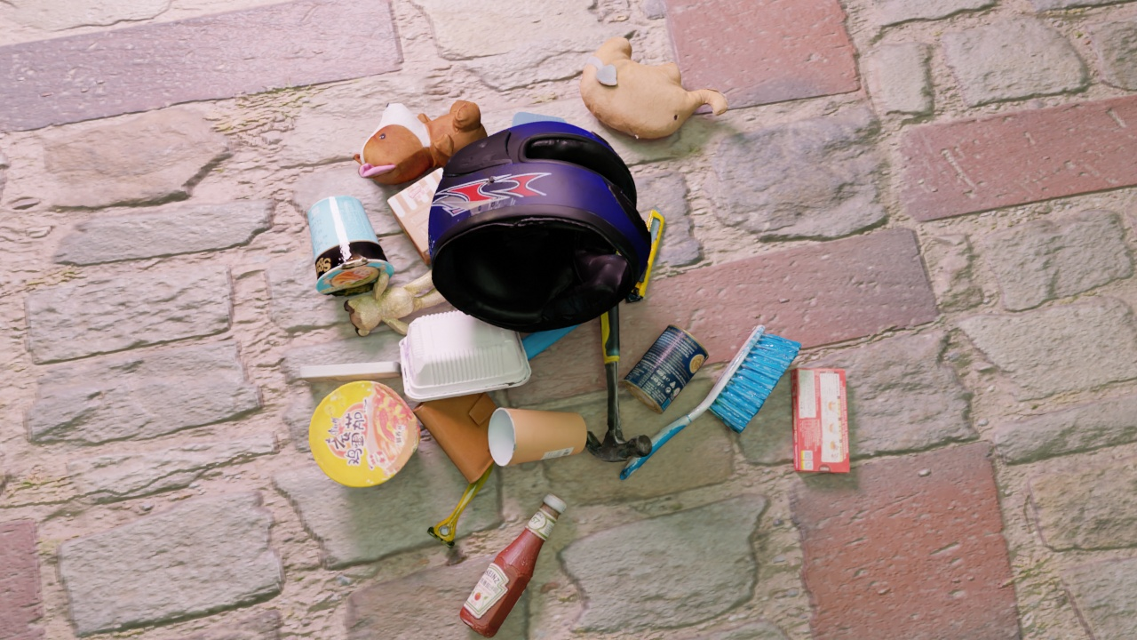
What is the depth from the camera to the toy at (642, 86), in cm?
125.5
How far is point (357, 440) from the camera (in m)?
1.056
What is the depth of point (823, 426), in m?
1.191
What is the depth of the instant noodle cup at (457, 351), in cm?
112.9
